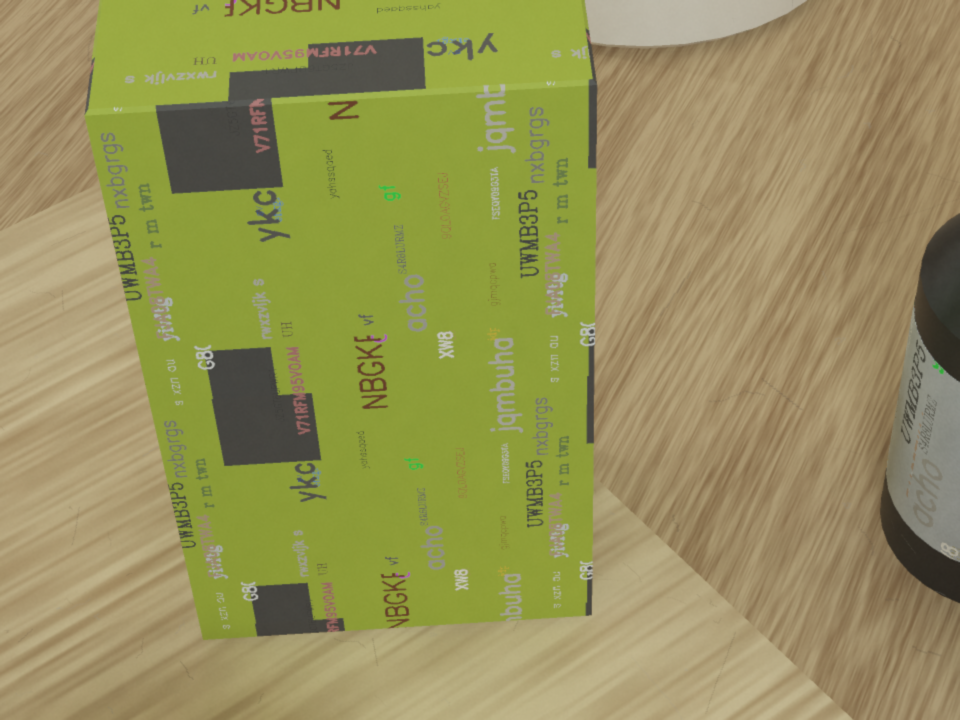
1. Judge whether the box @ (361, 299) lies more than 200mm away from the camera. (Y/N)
Y.
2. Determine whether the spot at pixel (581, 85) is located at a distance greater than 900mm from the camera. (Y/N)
N.
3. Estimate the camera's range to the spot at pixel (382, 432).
438mm.
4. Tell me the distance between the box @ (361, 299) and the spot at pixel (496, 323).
29mm.
